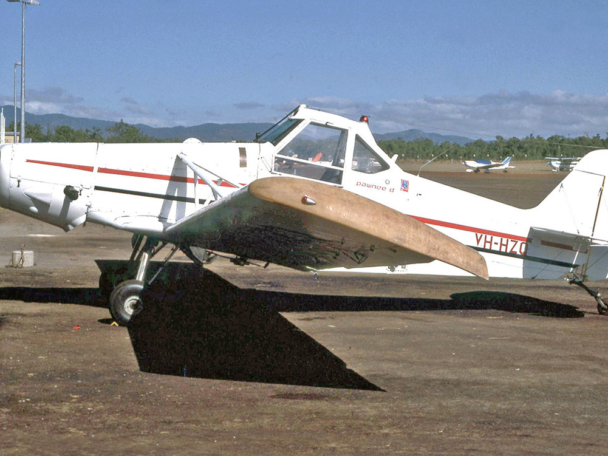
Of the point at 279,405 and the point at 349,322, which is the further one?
the point at 349,322

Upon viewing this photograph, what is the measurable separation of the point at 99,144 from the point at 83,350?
273 centimetres

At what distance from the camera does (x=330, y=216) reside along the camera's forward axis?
537 centimetres

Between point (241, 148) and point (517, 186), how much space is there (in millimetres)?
44026

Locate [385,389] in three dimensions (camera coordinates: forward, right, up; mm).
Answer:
(6521, 726, -1430)

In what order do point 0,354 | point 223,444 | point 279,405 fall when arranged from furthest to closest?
point 0,354
point 279,405
point 223,444

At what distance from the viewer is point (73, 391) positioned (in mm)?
6146

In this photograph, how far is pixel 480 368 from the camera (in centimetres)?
731

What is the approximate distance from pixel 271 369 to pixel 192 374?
2.50 ft

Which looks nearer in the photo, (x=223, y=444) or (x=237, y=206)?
(x=223, y=444)

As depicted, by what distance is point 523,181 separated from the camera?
59345 millimetres

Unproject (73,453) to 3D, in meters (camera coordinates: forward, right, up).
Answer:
(4.74, -1.46, -1.43)

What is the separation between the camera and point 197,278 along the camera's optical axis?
12.8 meters

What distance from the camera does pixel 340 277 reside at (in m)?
13.5

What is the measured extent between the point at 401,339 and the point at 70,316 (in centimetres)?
411

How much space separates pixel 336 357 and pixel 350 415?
1.91 metres

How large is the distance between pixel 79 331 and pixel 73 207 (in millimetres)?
1523

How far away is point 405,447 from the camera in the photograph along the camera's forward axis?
16.4ft

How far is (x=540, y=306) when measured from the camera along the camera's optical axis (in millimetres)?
10875

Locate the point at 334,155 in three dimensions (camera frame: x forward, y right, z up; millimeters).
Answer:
(9011, 372, 891)

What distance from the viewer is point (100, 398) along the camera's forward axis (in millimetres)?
5986

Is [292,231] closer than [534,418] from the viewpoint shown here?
No

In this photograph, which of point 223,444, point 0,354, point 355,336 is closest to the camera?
point 223,444
